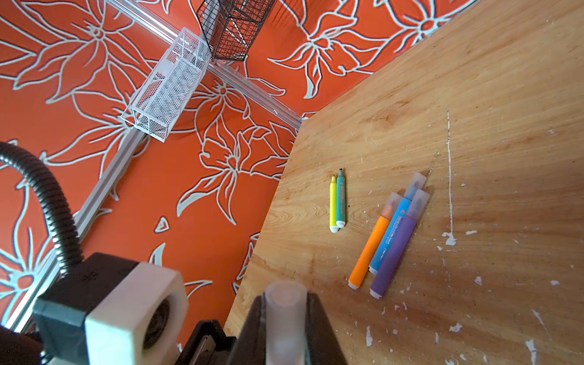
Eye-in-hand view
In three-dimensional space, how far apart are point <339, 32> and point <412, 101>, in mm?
Around 256 millimeters.
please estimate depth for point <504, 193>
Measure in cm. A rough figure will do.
Around 24 centimeters.
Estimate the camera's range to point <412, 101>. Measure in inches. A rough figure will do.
Around 16 inches.
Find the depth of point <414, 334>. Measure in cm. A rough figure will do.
Around 26 centimeters.
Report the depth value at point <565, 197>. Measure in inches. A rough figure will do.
Around 8 inches.
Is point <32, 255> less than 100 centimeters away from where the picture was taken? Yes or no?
Yes.
